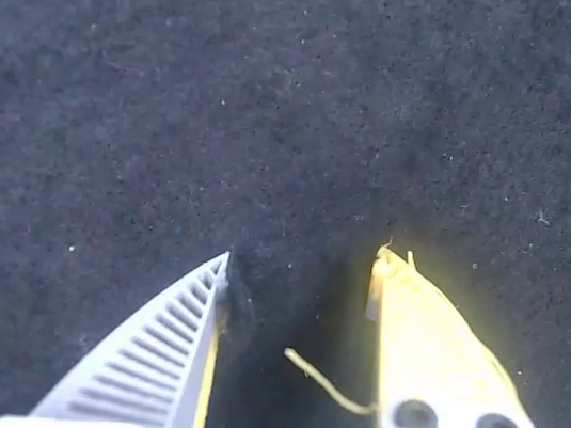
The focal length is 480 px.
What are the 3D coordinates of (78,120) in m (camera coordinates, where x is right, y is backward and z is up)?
(-0.049, -0.115, 0.022)

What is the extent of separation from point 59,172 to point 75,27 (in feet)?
0.111

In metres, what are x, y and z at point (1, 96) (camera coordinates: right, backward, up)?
(-0.065, -0.111, 0.027)

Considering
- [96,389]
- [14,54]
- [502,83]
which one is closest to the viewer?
[96,389]

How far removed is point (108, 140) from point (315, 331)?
0.071 m

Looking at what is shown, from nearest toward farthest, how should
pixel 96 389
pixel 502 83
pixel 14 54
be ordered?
pixel 96 389 → pixel 14 54 → pixel 502 83

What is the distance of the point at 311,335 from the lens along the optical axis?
12.7 cm

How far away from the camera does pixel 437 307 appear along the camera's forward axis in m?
0.104

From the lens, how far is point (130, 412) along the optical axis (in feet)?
0.257

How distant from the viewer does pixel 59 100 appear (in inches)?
4.48

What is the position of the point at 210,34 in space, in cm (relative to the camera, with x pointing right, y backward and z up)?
(-1.8, -11.9, 4.4)

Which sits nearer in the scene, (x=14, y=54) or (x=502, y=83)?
(x=14, y=54)

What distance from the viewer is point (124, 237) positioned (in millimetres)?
121

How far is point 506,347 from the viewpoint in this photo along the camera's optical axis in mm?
145

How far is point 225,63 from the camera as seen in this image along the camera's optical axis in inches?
4.73

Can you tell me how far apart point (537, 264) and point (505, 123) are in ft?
0.141

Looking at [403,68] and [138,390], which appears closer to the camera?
[138,390]

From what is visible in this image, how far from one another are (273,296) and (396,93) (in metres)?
0.063

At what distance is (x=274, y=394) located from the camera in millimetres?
127

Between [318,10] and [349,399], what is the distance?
10.2 centimetres

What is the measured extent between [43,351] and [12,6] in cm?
8.1

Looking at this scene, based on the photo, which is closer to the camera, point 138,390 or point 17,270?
point 138,390

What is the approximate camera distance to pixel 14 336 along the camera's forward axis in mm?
119
